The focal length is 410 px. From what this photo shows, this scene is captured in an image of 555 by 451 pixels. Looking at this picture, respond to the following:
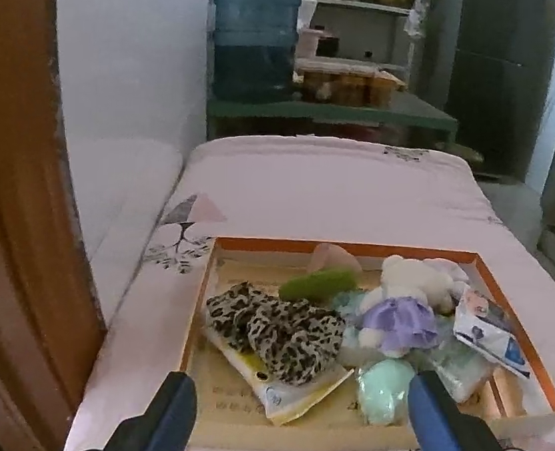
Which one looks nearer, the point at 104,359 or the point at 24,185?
the point at 24,185

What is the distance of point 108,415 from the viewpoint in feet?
0.878

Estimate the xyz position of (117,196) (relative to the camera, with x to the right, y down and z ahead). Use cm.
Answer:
(-16.7, -3.3, 40.8)

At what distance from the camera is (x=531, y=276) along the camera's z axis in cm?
46.3

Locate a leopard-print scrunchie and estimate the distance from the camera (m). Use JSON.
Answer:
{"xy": [273, 326], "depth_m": 0.306}

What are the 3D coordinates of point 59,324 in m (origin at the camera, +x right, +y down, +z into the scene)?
(-0.167, 0.070, 0.273)

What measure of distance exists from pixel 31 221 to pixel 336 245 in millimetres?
290

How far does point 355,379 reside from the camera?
0.308m

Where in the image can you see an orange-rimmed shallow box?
[528, 339]

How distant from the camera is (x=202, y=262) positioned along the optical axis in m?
0.449

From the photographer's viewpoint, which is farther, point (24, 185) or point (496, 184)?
point (496, 184)

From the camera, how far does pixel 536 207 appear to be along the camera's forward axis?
205.1 cm

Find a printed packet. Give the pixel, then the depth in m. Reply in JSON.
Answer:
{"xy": [490, 333], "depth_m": 0.287}

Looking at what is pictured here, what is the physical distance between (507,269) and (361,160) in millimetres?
360

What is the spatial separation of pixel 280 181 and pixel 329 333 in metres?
0.386

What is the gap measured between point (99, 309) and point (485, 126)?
2.438 metres

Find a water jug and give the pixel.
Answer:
(257, 39)

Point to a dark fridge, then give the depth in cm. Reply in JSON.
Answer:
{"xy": [500, 53], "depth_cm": 198.0}

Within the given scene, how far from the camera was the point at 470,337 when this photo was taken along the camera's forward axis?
283 millimetres

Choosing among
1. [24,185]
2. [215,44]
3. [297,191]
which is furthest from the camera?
[215,44]

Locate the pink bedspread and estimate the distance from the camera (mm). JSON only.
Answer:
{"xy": [330, 186], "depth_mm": 656}

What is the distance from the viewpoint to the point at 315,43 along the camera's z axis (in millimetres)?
1616

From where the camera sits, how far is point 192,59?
0.861 m
